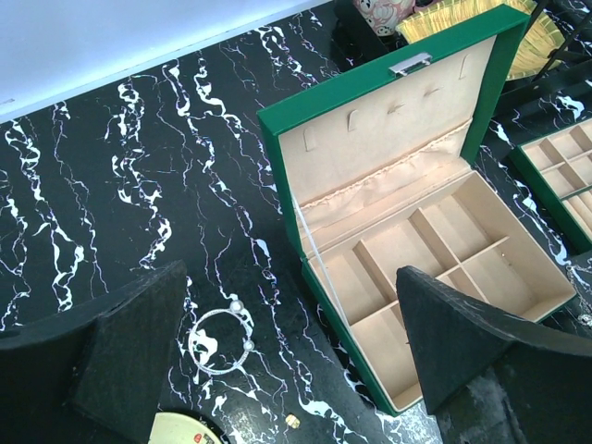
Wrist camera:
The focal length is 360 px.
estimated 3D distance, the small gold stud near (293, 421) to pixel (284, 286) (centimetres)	14.3
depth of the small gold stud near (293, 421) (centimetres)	37.0
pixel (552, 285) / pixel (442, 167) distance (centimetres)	17.2
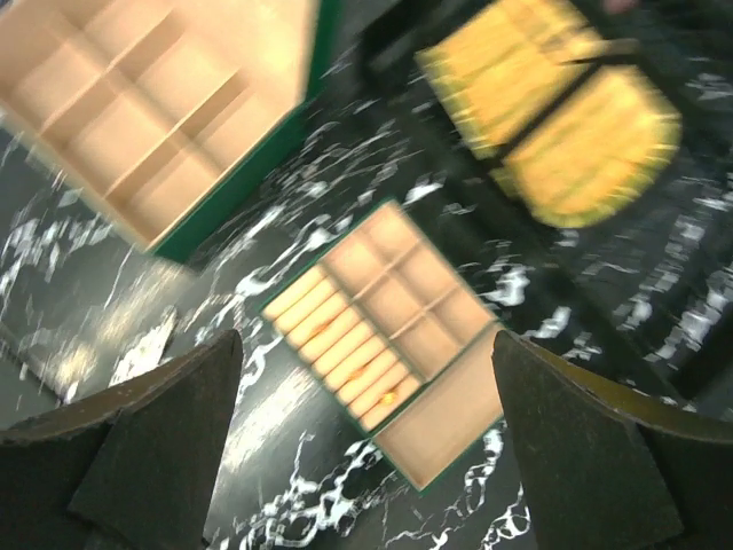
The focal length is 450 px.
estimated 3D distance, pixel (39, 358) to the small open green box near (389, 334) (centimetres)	31.2
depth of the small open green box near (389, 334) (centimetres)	40.4
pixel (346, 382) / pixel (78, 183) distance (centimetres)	27.4
